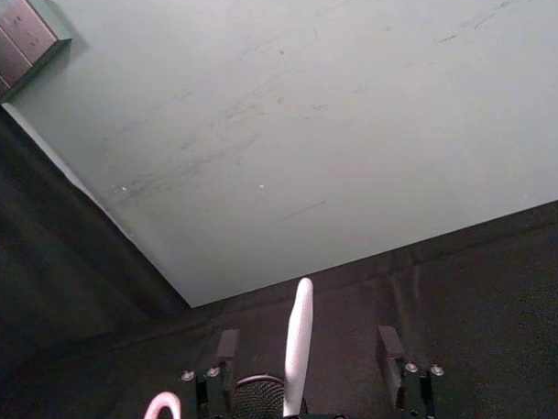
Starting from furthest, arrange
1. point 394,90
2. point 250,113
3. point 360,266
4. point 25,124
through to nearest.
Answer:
1. point 25,124
2. point 250,113
3. point 394,90
4. point 360,266

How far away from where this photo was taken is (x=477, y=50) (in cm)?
56.0

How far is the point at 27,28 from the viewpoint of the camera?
2.174ft

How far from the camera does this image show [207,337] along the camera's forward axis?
487 millimetres

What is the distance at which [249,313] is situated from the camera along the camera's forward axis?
0.48m

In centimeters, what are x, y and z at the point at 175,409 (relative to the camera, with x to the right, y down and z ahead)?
(-8.6, 16.7, 30.0)

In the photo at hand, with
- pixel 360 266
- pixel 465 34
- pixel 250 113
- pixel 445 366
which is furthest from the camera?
pixel 250 113

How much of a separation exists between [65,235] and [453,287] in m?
0.86

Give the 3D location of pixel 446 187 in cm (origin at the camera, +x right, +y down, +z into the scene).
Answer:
(32.3, -4.2, 68.9)

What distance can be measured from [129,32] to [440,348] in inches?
27.95

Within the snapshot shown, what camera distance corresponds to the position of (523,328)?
272 millimetres

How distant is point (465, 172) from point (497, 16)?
259 mm

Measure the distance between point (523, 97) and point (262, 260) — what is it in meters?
0.62

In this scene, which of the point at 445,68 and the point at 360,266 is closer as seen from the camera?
the point at 360,266

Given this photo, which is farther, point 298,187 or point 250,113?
point 298,187

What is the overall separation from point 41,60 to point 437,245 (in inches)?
31.04

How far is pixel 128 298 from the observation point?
94.4 centimetres

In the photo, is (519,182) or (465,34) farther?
(519,182)

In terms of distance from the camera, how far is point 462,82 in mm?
588

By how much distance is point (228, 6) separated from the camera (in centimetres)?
60.7

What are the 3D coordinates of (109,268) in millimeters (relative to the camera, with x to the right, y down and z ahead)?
(-428, 148, 912)

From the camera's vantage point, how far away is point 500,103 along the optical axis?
0.59 metres

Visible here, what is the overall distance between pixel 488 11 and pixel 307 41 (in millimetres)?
278
